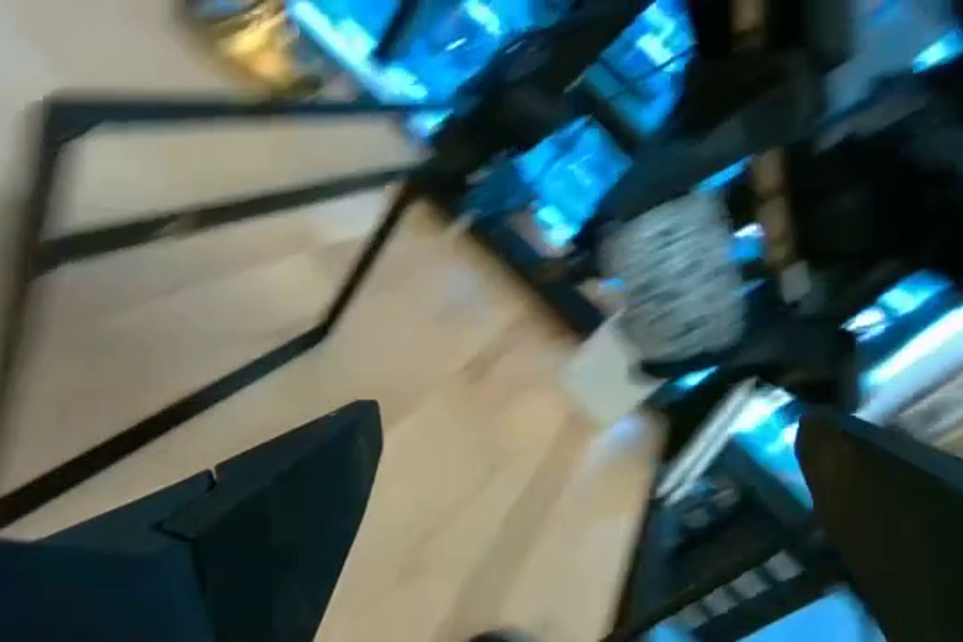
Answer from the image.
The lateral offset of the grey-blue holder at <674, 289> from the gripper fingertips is 38 mm right.
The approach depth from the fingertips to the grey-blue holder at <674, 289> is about 92 mm.
